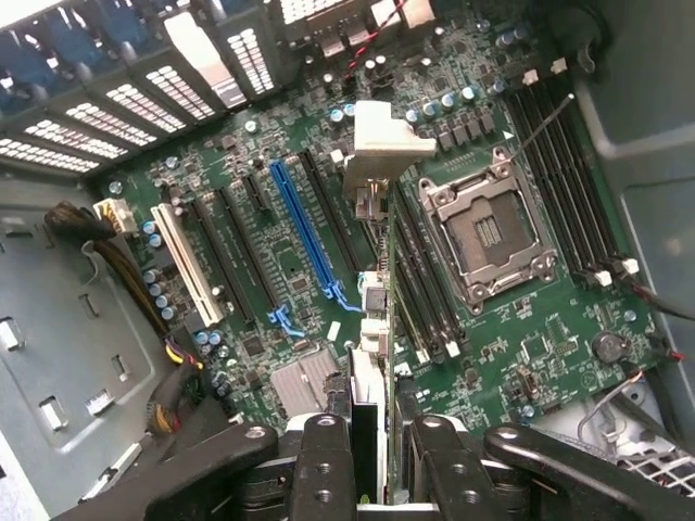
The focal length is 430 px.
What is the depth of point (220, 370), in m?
0.299
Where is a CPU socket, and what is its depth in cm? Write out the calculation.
Location: (491, 233)
Opposite edges: (466, 176), (512, 286)
Apparent size = sqrt((512 - 466)**2 + (286 - 176)**2) = 119 px
Real size ~ 8.3 cm
Depth = focal length * real size / apparent size = 430 * 8.3 / 119 = 30.0 cm
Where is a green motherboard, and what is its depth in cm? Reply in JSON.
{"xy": [525, 360], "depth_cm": 30.9}
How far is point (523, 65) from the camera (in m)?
0.287
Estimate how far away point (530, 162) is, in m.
0.293
